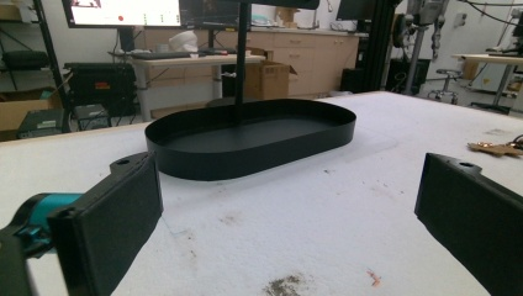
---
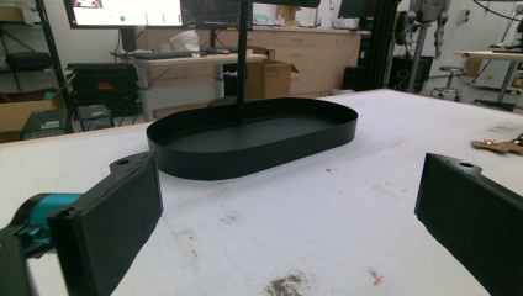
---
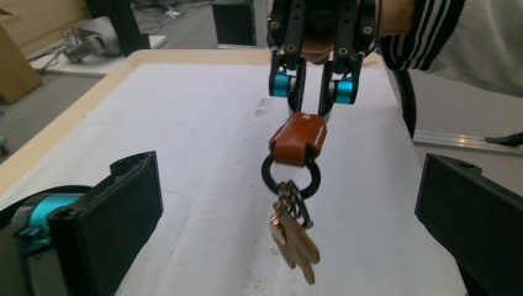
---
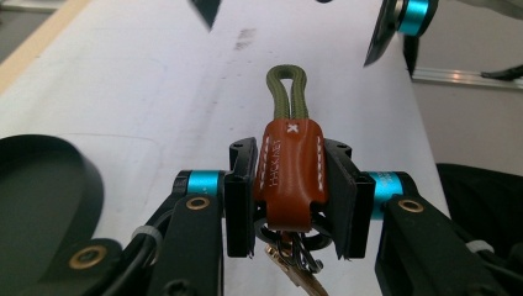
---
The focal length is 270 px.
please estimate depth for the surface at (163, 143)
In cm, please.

around 28.2 cm

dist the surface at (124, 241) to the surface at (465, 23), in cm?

around 174.7 cm

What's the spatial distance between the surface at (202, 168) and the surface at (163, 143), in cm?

around 5.6 cm

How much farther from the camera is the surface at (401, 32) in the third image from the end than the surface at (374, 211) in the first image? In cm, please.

283.7 cm

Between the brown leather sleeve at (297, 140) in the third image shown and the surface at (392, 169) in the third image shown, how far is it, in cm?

around 25.2 cm

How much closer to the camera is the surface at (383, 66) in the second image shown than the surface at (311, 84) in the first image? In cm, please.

181.6 cm

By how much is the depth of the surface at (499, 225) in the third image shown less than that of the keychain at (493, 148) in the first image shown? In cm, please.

28.9 cm

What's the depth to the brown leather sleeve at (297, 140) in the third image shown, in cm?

around 11.7 cm

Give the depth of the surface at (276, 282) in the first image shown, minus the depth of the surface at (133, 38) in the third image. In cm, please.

-112.5 cm

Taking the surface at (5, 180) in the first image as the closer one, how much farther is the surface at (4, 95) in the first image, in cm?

around 181.2 cm

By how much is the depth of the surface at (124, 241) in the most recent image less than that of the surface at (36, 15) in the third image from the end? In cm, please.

208.1 cm

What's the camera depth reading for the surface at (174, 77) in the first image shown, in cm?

around 203.6 cm

